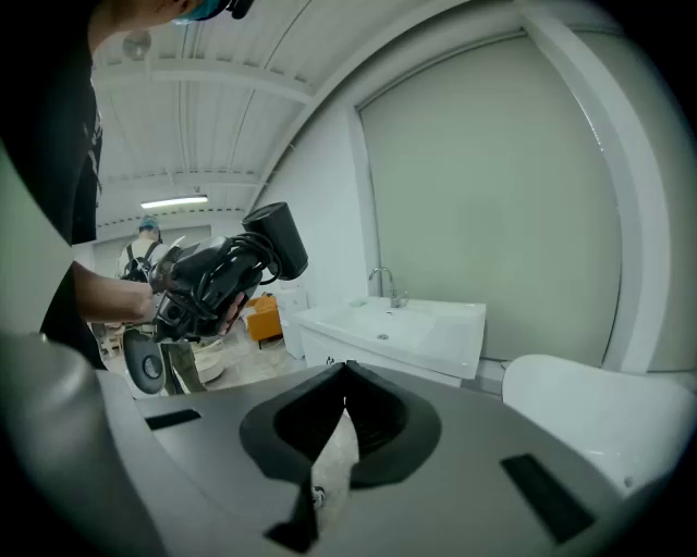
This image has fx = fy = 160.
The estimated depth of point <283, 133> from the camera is 146.1 centimetres.
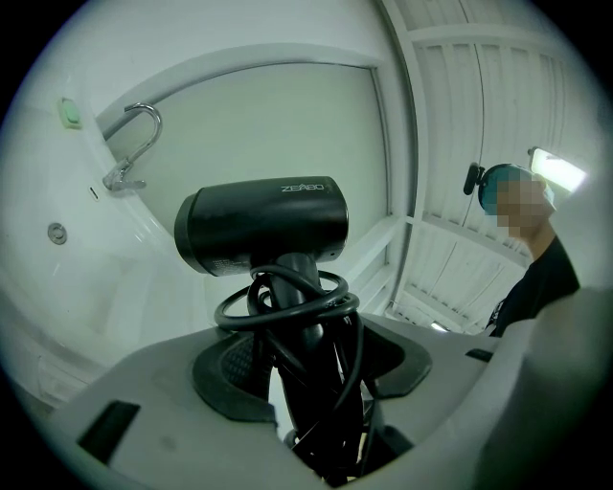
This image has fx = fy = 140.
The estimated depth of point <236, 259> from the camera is 9.6 centimetres.
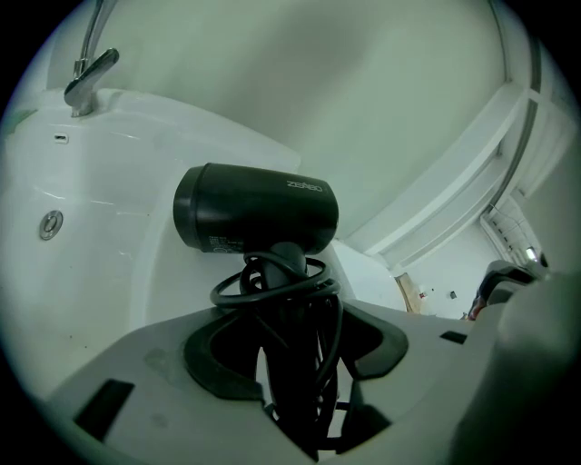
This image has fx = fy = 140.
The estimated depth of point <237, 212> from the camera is 9.7 centimetres.
